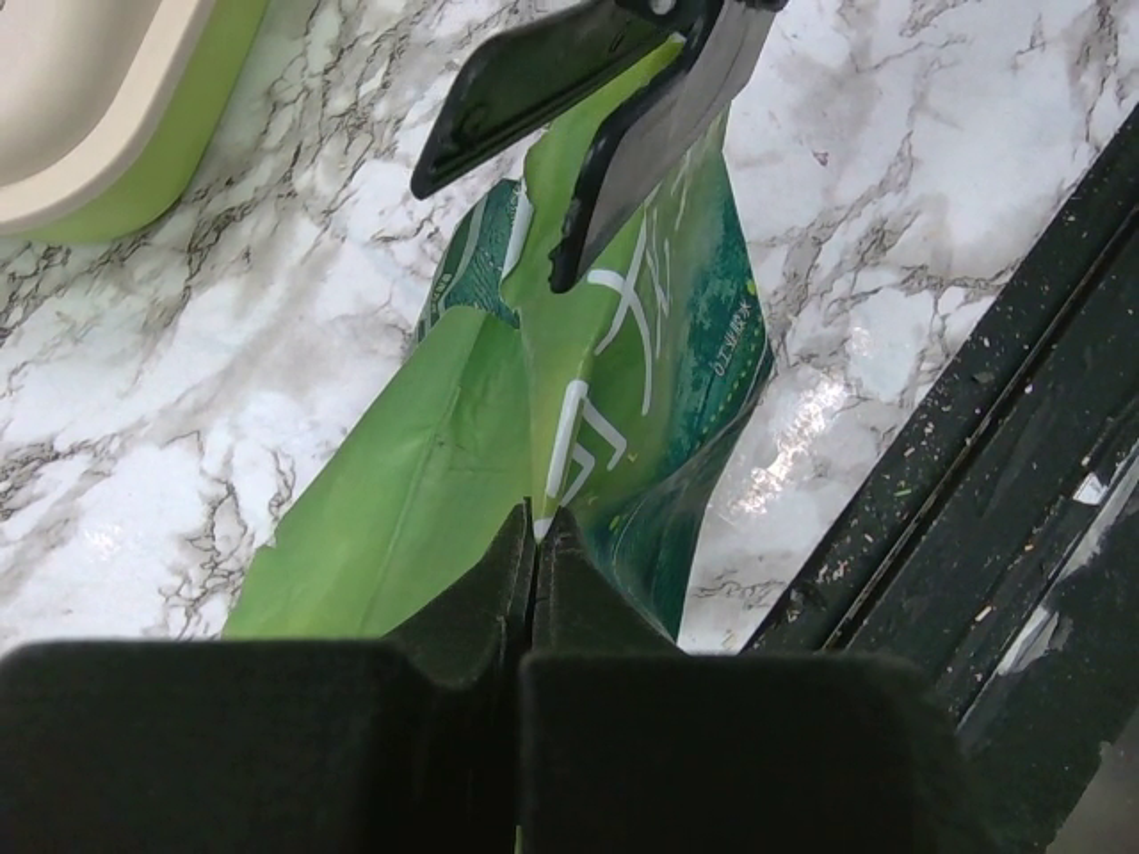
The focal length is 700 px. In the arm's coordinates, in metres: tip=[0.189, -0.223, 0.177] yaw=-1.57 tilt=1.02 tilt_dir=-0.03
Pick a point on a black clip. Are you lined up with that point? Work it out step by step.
Black clip: pixel (566, 54)
Where the gripper would land if lowered vertically: (544, 530)
Error right in the image: about 0.003 m
Error up in the image: about 0.059 m
Image right, in the arm's axes = (cos(yaw), sin(yaw)) = (cos(-1.57), sin(-1.57)) = (0.001, -1.000)
Image up, in the arm's axes = (-sin(yaw), cos(yaw)) = (1.000, 0.001)
Move = error right * image right + error up * image up = 0.003 * (0.001, -1.000) + 0.059 * (1.000, 0.001) = (0.059, -0.003) m
Target = tip + move = (0.189, -0.223) + (0.059, -0.003) = (0.248, -0.226) m
Distance to move = sqrt(0.059^2 + (-0.003)^2) = 0.059 m
Lined up (within 0.02 m)? 0.059 >= 0.02, so no
